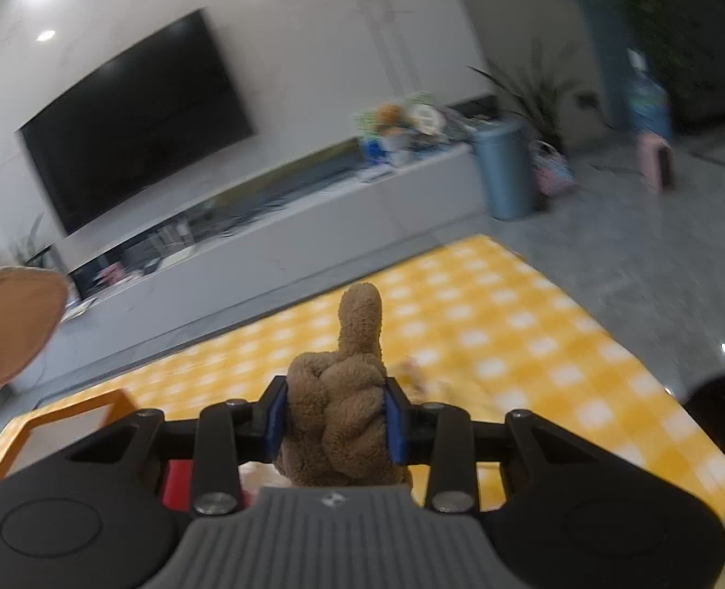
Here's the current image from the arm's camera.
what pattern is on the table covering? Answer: It has a yellow and white checked pattern.
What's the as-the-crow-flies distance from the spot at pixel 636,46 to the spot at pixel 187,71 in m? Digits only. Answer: 2.4
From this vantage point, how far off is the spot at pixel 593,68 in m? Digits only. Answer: 1.7
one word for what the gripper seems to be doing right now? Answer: Grasping
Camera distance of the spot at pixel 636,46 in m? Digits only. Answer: 1.6
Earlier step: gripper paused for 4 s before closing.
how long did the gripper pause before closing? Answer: It paused for 4 s.
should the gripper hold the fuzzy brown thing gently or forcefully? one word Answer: Gently
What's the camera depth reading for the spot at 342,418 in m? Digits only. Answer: 0.1
